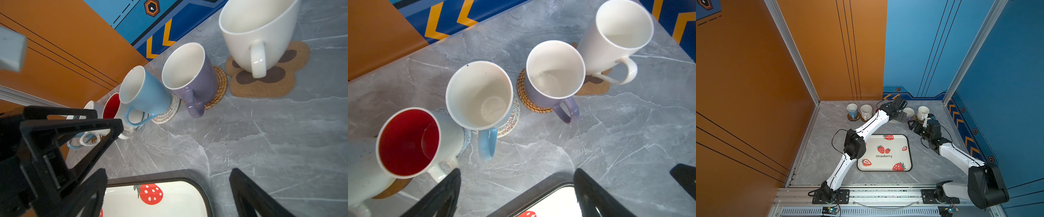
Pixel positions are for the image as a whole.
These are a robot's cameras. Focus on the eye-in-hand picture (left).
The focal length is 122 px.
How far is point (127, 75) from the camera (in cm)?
28.4
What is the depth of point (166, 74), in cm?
23.6
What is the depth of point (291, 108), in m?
0.175
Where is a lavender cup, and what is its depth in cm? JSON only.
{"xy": [190, 69], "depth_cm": 26.1}
